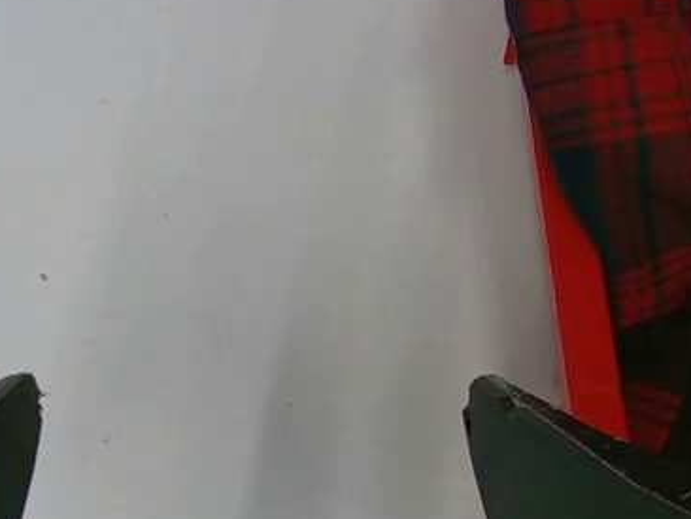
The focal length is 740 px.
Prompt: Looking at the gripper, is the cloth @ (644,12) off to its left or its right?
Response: right

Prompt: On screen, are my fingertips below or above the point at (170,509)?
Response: above

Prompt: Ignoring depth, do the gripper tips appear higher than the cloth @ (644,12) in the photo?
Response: no

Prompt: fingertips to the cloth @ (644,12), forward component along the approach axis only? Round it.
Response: 10 centimeters

